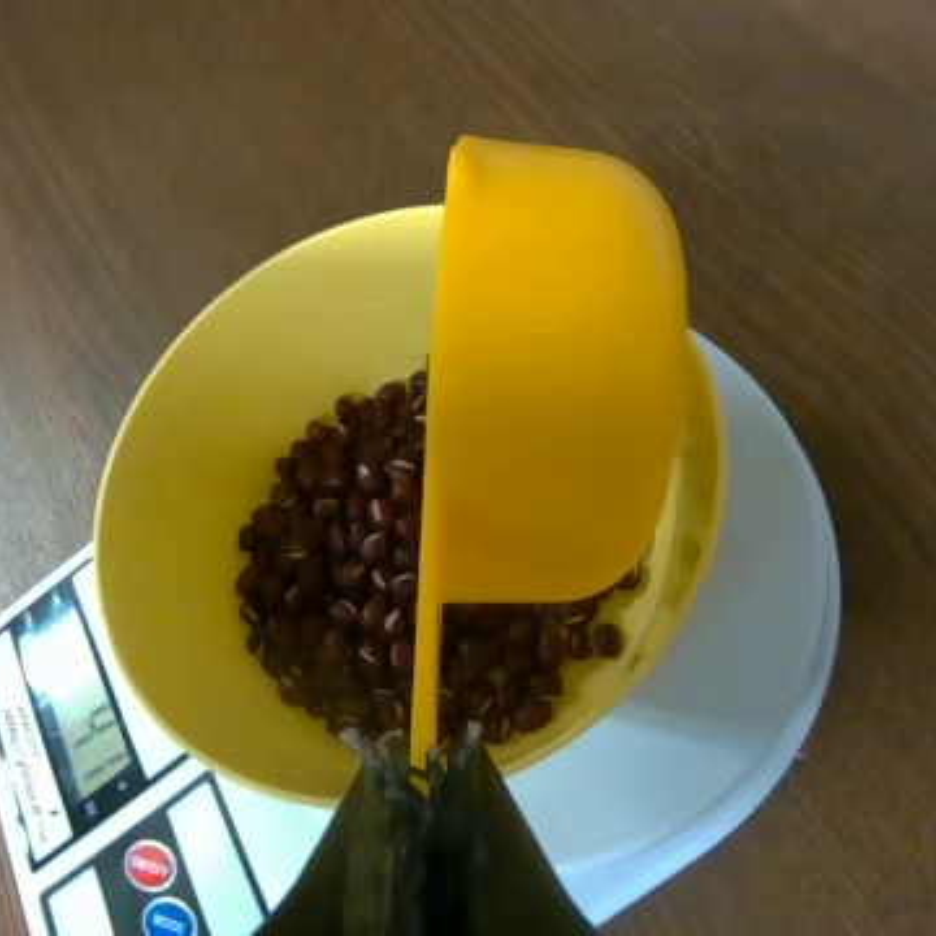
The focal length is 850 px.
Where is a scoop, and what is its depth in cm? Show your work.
Pixel: (560, 334)
Edge pixels: (430, 451), (672, 464)
Size in the image = √((672 − 430)² + (464 − 451)²) = 242 px
Real size ≈ 3.3 cm
Distance = focal length × real size ÷ size in the image = 850 × 3.3 ÷ 242 = 11.6 cm
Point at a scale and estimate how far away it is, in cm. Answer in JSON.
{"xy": [162, 854], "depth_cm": 20.0}
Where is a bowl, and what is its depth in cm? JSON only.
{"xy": [310, 334], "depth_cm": 19.6}
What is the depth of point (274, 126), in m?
0.335
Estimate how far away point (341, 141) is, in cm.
32.0
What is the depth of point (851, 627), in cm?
20.2
